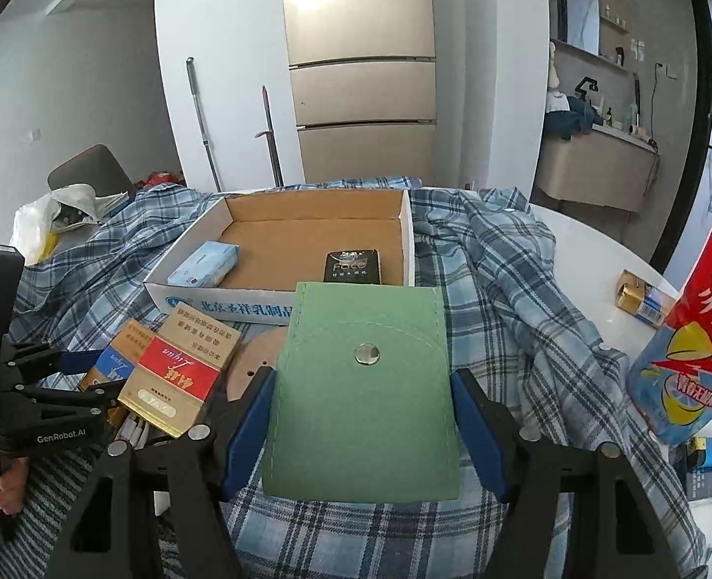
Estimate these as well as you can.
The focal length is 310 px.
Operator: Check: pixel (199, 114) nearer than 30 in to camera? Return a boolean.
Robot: False
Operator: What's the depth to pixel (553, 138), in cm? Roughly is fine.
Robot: Maybe 102 cm.
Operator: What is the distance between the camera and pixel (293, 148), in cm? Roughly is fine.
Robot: Looks like 153 cm.
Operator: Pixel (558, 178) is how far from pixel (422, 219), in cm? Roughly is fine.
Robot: Around 121 cm.
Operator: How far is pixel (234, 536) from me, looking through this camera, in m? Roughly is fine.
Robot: 0.12 m or so.
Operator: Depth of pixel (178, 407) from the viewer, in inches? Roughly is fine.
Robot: The depth is 6 in.
